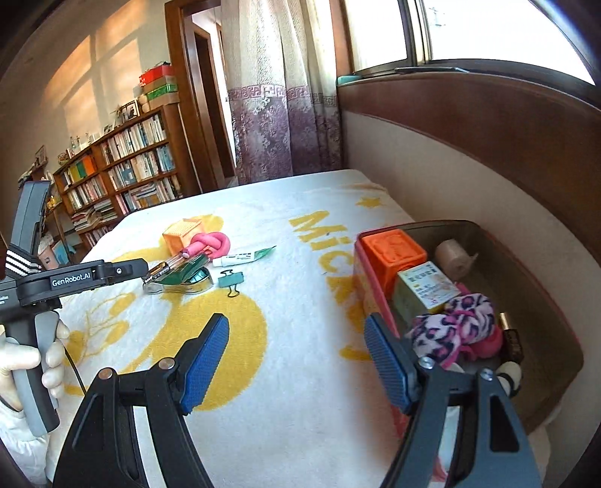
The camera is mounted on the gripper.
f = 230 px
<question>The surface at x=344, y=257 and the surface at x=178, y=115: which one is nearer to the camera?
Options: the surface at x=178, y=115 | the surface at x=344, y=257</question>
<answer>the surface at x=344, y=257</answer>
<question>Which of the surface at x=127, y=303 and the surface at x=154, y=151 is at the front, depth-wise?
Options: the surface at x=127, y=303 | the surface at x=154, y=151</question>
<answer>the surface at x=127, y=303</answer>
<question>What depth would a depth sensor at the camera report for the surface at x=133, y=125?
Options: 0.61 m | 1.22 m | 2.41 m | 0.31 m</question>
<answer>1.22 m</answer>
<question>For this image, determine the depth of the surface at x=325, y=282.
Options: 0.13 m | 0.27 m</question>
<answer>0.27 m</answer>
